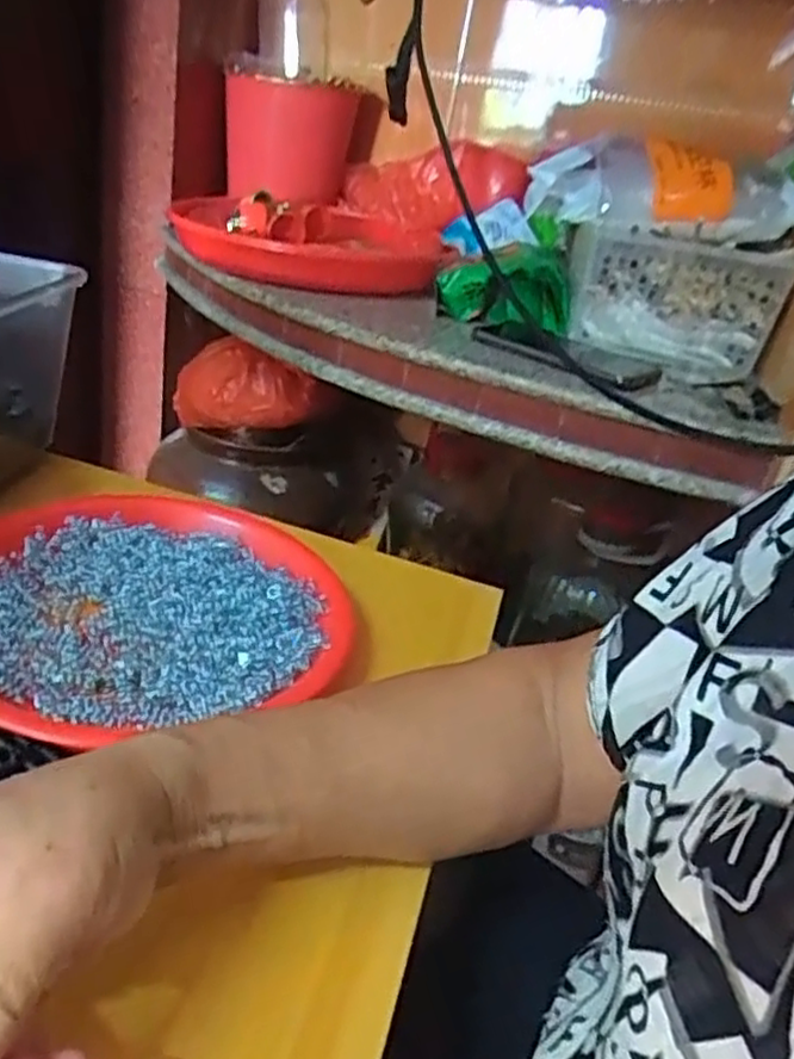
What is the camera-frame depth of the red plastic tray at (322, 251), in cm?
99.1
